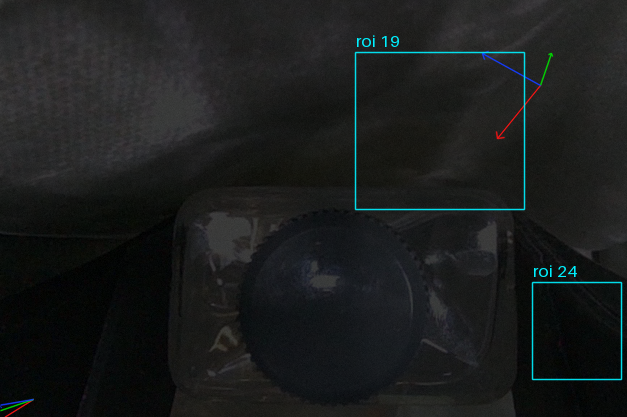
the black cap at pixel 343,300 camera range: 9 centimetres
